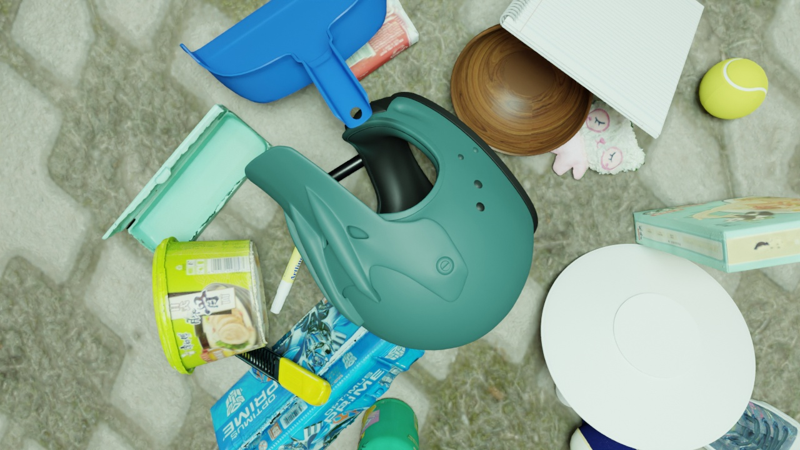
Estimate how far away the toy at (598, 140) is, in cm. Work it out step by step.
Edge pixels: (551, 151), (643, 151)
True size ≈ 10.4 cm
Size in pixels = 643 − 551 = 92 px
Focal length ≈ 570 px
Distance from the camera = focal length × true size / size in pixels = 570 × 10.4 / 92 = 64.4 cm
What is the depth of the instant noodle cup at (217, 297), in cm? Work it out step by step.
Edge pixels: (191, 241), (191, 373)
True size ≈ 14.2 cm
Size in pixels = 373 − 241 = 132 px
Distance from the camera = focal length × true size / size in pixels = 570 × 14.2 / 132 = 61.3 cm
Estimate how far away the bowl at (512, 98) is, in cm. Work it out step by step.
Edge pixels: (457, 58), (569, 140)
True size ≈ 15.0 cm
Size in pixels = √((569 − 457)² + (140 − 58)²) = 139 px
Distance from the camera = focal length × true size / size in pixels = 570 × 15.0 / 139 = 61.5 cm
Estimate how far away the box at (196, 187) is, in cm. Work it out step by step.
Edge pixels: (246, 123), (143, 246)
True size ≈ 17.5 cm
Size in pixels = √((246 − 143)² + (246 − 123)²) = 160 px
Distance from the camera = focal length × true size / size in pixels = 570 × 17.5 / 160 = 62.3 cm
